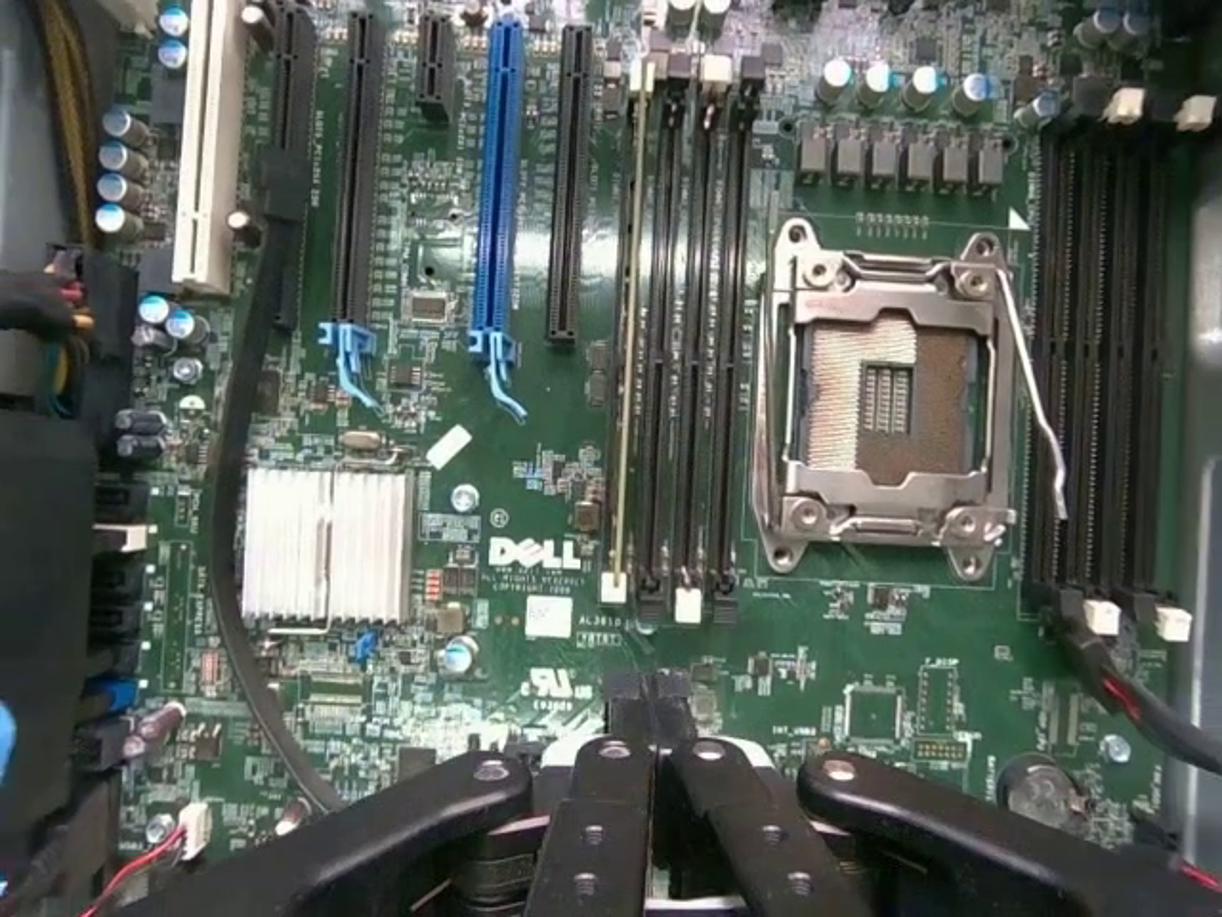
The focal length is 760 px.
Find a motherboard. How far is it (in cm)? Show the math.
Location: (917, 669)
Opposite edges: (128, 427), (1175, 427)
Size in pixels = 1175 − 128 = 1047 px
True size ≈ 30.4 cm
Distance from the camera = focal length × true size / size in pixels = 760 × 30.4 / 1047 = 22.1 cm
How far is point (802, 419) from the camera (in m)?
0.218
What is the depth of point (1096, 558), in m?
0.218
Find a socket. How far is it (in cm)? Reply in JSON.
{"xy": [888, 392], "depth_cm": 22.0}
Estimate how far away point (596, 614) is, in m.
0.218
